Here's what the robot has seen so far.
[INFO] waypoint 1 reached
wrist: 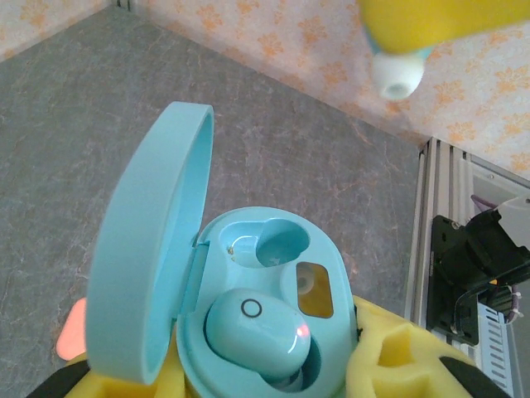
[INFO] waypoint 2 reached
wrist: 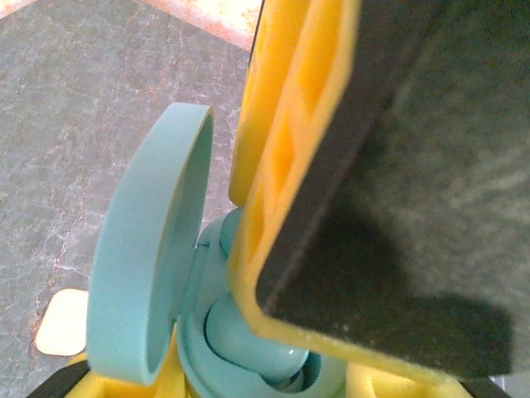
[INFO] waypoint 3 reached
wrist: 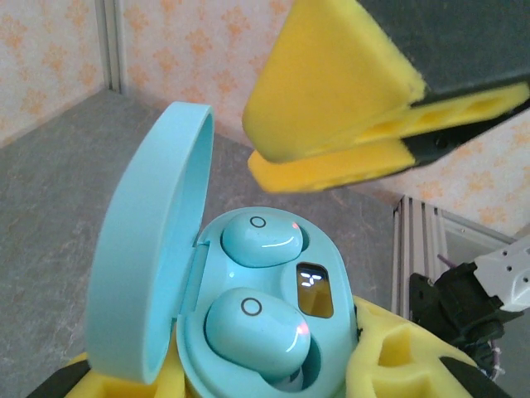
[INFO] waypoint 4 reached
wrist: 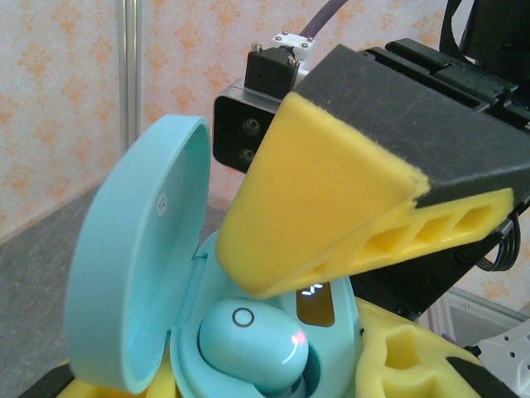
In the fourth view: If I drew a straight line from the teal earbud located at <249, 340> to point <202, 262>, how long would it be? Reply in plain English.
Around 27 millimetres, point to point.

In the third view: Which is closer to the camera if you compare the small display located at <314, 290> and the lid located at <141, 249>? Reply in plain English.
It looks like the lid is nearer.

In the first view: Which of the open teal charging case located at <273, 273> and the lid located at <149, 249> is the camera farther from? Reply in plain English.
The open teal charging case is the more distant one.

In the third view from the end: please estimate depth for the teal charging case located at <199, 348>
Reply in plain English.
About 63 millimetres from the camera.

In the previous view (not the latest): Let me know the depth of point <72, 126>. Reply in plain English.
It's roughly 632 millimetres from the lens.

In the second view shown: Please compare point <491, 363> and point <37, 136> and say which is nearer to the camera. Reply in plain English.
point <491, 363>

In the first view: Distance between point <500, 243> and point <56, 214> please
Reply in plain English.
They're about 527 millimetres apart.

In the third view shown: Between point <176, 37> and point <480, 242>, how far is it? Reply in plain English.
It comes to 765 millimetres.

